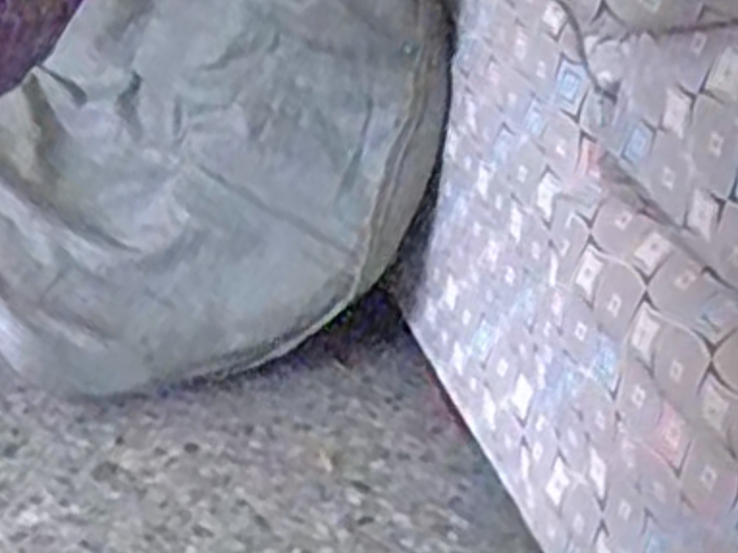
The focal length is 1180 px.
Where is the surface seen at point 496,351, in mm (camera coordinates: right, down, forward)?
(130, 77, 1210)

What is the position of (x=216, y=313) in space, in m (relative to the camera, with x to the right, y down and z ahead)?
(-0.172, 0.041, 1.344)

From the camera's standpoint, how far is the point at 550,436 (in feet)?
3.55

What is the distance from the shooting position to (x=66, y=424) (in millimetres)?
1343

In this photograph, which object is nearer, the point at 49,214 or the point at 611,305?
the point at 611,305

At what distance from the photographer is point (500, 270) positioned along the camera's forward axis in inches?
45.58

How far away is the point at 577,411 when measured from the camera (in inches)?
39.89

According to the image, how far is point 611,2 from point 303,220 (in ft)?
2.02

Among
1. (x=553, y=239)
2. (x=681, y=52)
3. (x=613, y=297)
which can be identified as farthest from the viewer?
(x=553, y=239)

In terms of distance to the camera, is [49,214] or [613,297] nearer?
[613,297]

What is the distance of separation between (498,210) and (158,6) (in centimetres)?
54.0

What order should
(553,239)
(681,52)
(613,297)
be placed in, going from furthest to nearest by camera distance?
(553,239)
(613,297)
(681,52)

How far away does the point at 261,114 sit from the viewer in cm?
130.1

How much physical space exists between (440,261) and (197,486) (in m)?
0.37

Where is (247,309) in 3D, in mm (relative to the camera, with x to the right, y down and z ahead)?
(-137, 37, 1342)

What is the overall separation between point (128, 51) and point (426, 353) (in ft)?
1.70

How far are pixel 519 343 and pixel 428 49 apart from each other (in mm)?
347

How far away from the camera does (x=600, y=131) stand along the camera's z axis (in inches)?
37.94

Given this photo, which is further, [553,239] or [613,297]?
[553,239]

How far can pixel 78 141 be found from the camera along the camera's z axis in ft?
4.80

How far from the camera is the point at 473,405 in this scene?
1281 mm

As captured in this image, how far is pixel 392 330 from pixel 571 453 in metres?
0.47

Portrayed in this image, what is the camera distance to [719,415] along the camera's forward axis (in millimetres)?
782
